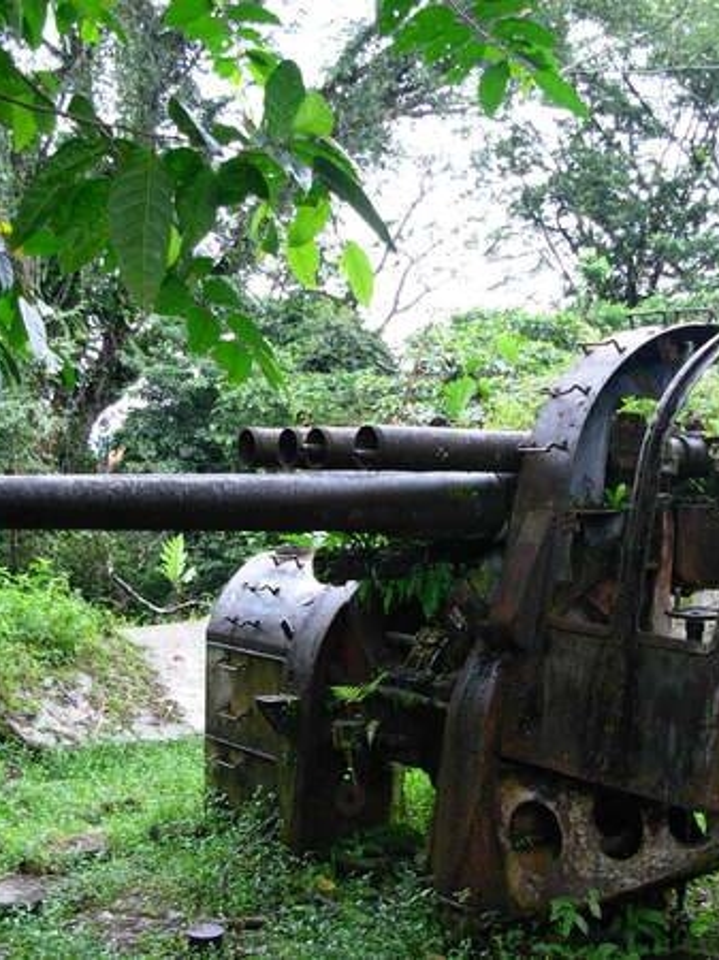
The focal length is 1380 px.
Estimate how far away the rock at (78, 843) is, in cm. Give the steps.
Opposite edges: (55, 849), (109, 846)
Real span ≈ 23.4 cm
Apparent span = sqrt((109 - 55)^2 + (849 - 846)^2) = 54 px
Distance from the camera = focal length * real span / apparent span = 1380 * 23.4 / 54 = 598.0 cm
